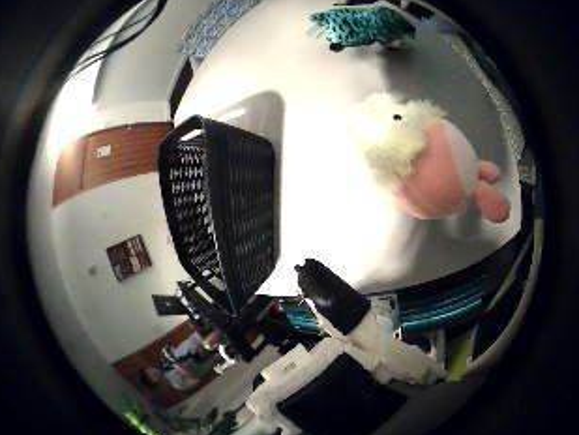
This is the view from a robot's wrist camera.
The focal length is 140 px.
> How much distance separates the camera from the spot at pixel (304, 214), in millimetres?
246 millimetres.
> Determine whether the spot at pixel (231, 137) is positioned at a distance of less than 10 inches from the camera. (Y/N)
Y.
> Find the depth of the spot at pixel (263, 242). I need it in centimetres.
26.1 centimetres.
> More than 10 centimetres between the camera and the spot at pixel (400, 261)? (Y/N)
Y.
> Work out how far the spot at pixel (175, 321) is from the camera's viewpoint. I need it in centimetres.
149.6 centimetres.
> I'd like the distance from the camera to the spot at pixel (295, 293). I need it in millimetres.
321 millimetres.
